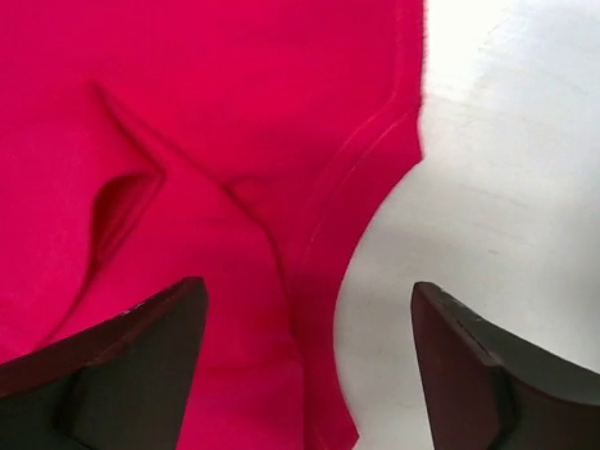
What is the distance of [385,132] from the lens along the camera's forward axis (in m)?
0.194

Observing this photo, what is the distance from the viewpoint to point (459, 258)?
204 millimetres

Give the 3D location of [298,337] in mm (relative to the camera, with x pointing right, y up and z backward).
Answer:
(-1, -51, -226)

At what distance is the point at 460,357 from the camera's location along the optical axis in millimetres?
96

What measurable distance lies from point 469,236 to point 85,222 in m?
0.163

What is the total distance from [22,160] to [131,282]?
0.068 m

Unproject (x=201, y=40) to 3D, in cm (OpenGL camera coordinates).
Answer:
(-3.7, 6.9, -19.2)

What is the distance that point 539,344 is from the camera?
0.690 ft

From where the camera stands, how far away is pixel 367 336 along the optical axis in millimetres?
222

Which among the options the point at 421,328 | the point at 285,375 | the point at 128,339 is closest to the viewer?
the point at 128,339

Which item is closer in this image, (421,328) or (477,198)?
(421,328)

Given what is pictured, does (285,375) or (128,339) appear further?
(285,375)

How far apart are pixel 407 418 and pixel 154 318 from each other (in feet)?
0.527

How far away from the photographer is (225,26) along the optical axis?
0.189 metres

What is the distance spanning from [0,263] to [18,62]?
9.1 cm

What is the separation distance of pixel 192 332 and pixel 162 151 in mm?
94

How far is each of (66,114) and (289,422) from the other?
0.545ft

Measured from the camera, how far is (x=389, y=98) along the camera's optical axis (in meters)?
0.190

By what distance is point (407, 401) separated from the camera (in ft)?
0.746

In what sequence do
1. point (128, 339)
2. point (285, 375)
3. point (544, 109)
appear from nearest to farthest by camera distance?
point (128, 339) → point (544, 109) → point (285, 375)

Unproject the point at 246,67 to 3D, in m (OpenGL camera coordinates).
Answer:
(-0.020, 0.060, -0.193)

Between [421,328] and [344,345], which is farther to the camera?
[344,345]

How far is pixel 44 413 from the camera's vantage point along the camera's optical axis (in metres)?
0.068
